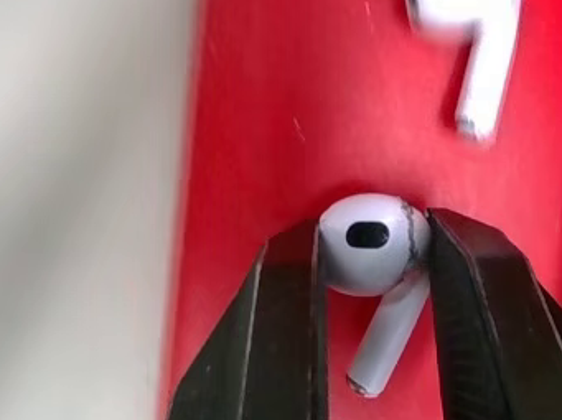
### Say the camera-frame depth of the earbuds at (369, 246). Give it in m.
I'd estimate 0.093 m.

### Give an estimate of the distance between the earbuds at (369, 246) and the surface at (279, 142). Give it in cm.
Estimated: 2.7 cm.

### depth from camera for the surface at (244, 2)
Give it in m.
Roughly 0.106 m from the viewpoint.

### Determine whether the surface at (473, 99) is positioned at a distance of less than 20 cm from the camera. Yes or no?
Yes.

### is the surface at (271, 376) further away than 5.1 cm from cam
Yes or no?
Yes.

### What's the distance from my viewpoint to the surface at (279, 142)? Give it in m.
Approximately 0.109 m.

